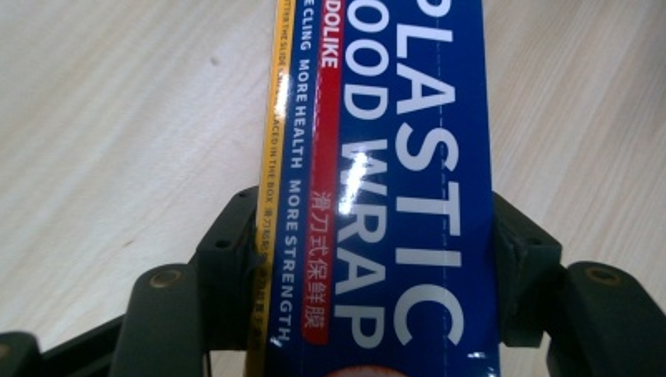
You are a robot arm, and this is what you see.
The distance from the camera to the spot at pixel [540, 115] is 0.19 m.
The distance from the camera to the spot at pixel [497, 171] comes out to 0.18 m.
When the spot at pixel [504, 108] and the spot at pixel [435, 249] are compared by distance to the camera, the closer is the spot at pixel [435, 249].
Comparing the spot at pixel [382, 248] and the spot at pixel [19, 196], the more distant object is the spot at pixel [19, 196].
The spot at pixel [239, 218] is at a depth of 0.08 m.
